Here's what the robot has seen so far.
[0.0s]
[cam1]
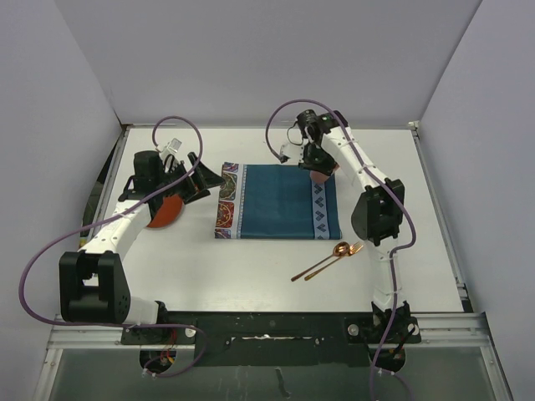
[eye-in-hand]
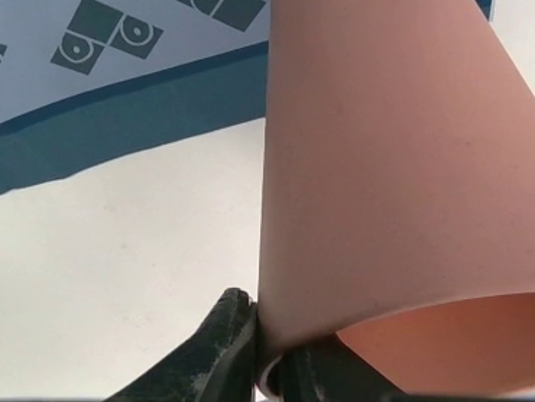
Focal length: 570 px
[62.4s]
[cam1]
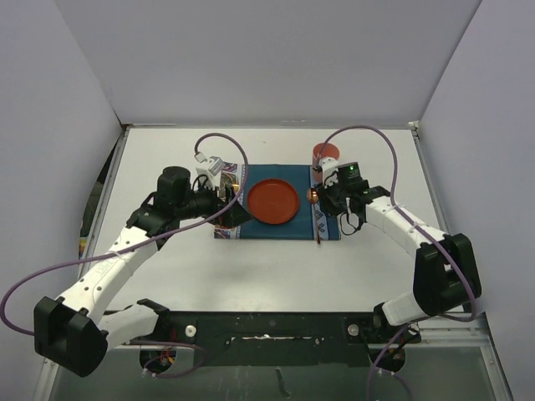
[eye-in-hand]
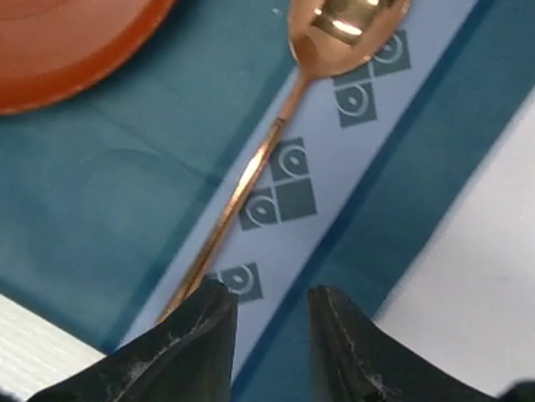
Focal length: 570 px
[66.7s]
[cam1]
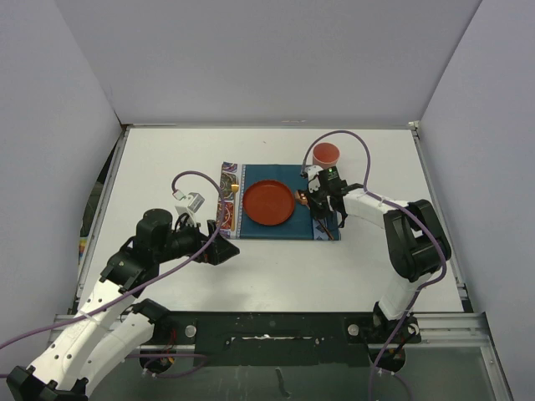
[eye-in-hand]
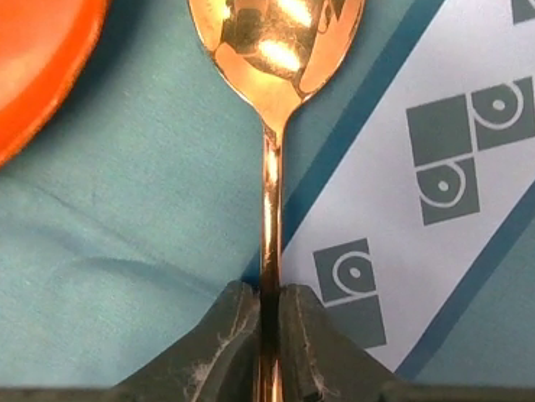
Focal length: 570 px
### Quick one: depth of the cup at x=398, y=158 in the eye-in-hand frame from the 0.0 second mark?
10.7 cm.

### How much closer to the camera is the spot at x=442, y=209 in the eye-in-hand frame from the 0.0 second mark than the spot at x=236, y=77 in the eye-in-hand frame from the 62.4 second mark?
12.1 cm.

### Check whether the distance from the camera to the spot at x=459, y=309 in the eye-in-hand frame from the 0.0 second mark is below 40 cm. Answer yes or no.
Yes.

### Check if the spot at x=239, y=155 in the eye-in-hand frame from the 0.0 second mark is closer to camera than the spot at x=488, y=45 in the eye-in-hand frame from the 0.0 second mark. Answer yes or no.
No.

